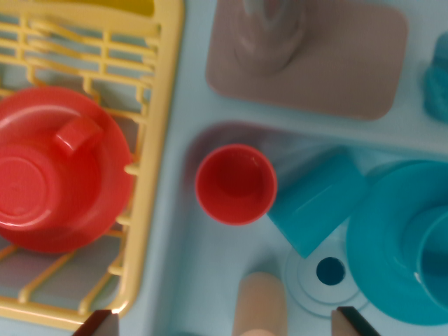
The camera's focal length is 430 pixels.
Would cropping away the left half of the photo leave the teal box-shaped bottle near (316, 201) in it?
Yes.

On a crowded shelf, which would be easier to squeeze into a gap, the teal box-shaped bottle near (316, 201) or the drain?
The drain.

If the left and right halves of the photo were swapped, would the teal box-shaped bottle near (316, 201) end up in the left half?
Yes.

